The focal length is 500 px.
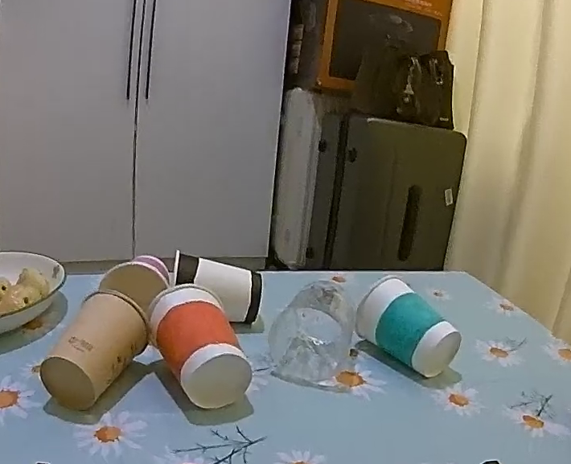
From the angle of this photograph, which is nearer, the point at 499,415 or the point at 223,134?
the point at 499,415

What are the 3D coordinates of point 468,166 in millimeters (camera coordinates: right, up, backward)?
(548, 213, -1431)

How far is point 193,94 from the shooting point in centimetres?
166.3

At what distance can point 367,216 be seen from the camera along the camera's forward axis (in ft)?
4.634

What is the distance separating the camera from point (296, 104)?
1.715 metres

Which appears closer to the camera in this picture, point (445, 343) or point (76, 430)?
point (76, 430)

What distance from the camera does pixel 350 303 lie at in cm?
47.9

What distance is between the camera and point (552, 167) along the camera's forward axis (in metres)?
1.166

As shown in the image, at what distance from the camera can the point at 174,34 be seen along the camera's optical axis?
158.4 centimetres

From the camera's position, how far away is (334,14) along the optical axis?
144.1 cm

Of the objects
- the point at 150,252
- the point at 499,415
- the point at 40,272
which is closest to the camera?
the point at 499,415

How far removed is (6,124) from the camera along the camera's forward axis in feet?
4.887

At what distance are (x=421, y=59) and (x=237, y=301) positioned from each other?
1.132 metres

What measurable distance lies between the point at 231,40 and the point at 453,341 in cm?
146.7

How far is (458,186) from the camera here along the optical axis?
4.760 feet

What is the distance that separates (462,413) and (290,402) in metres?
0.155

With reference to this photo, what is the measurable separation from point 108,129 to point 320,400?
1.453 metres

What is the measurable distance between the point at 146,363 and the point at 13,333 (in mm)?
158

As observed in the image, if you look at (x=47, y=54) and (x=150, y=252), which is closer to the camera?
(x=47, y=54)

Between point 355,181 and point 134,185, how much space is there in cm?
78.1

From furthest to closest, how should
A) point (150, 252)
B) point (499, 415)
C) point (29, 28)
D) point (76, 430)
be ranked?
point (150, 252) → point (29, 28) → point (499, 415) → point (76, 430)

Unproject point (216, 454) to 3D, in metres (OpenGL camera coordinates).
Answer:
(-0.048, -0.155, -0.320)

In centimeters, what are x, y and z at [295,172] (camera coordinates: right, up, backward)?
(3.5, 20.9, -173.6)
